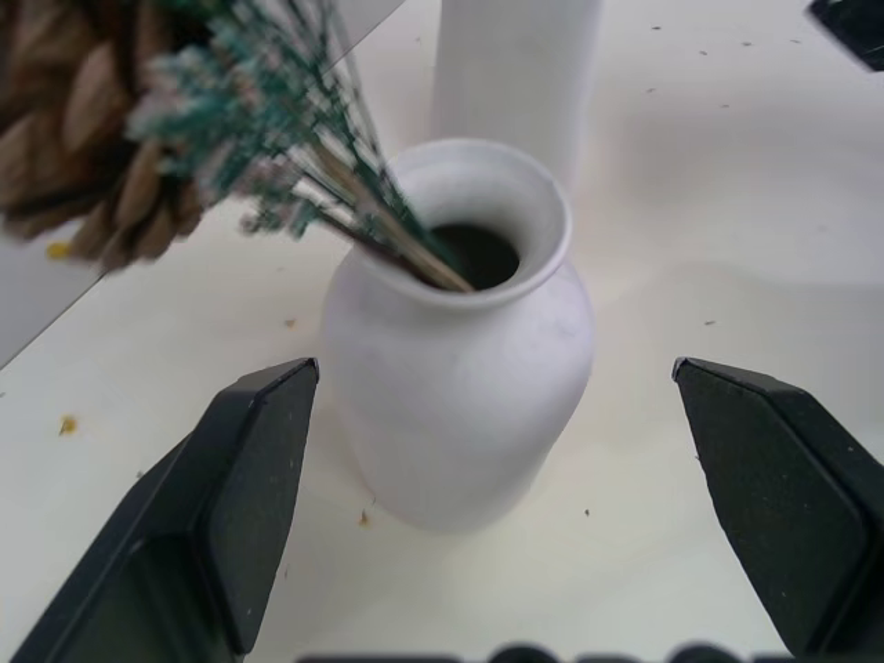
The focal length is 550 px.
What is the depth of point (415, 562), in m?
0.198
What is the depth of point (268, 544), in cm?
7.7
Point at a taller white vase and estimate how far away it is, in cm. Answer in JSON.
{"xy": [514, 58], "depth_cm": 20.6}
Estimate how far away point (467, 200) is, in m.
0.129
